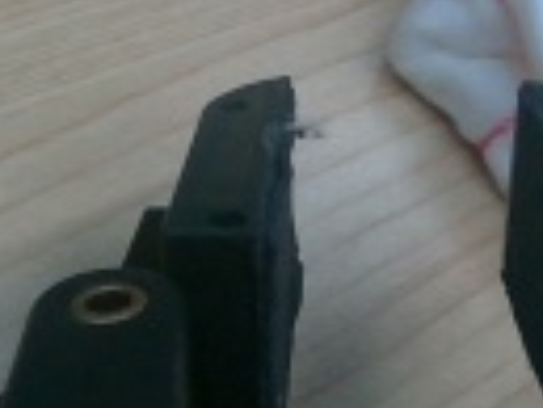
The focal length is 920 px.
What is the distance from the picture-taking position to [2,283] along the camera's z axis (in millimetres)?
127

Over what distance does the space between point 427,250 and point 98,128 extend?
53 millimetres

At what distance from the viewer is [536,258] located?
92 millimetres

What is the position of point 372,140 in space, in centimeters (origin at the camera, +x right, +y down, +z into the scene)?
(1.7, -1.0, 14.8)

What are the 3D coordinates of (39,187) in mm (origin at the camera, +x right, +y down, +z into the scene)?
(-33, -3, 135)

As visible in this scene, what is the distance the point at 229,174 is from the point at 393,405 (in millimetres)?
57

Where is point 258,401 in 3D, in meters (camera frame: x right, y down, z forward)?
(-0.001, 0.017, 0.079)

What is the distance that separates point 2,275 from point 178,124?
1.40 inches

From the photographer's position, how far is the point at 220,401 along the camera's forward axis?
80 millimetres

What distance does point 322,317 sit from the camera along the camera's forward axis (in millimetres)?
130

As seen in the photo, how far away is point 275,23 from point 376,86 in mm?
21

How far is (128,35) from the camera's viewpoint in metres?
0.152

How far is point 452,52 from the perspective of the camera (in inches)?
5.65

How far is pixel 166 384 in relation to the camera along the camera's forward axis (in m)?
0.062

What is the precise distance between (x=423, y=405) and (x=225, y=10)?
75 millimetres

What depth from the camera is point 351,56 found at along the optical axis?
15.6cm

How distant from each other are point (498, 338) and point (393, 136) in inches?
1.45

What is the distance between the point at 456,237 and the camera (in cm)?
14.0
